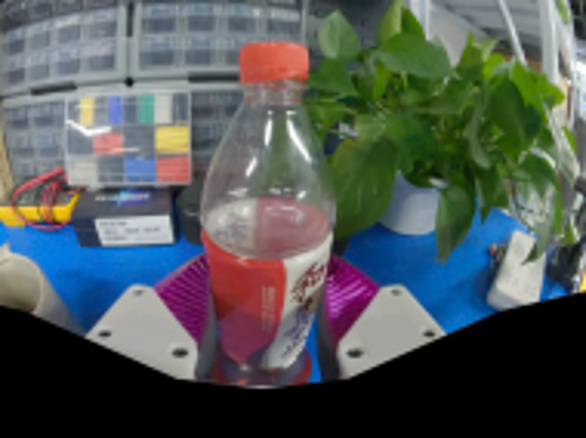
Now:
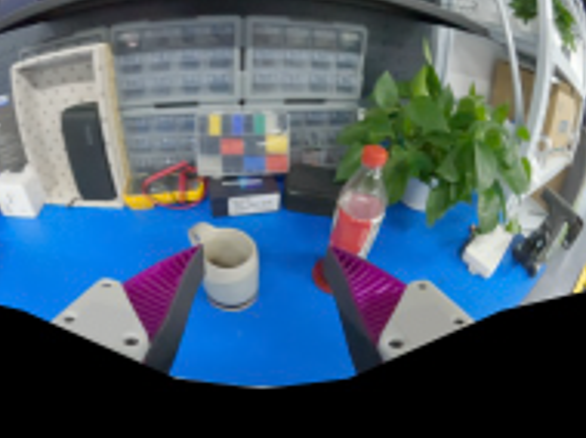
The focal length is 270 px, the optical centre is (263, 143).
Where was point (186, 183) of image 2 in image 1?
[56, 196]
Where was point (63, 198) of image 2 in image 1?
out of view
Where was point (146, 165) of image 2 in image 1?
[30, 171]
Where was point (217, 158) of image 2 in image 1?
[90, 161]
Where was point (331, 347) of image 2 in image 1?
out of view
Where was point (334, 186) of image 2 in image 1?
hidden
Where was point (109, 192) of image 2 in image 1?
out of view
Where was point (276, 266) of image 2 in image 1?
hidden
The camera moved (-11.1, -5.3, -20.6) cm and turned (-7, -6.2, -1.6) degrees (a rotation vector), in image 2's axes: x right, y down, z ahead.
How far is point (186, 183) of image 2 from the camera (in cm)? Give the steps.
Match in image 1: (56, 196)
Lens distortion: too large to triangulate
Estimated depth: about 55.0 cm
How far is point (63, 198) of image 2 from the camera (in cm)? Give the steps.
Match in image 1: out of view, so can't triangulate
Estimated depth: about 50.4 cm
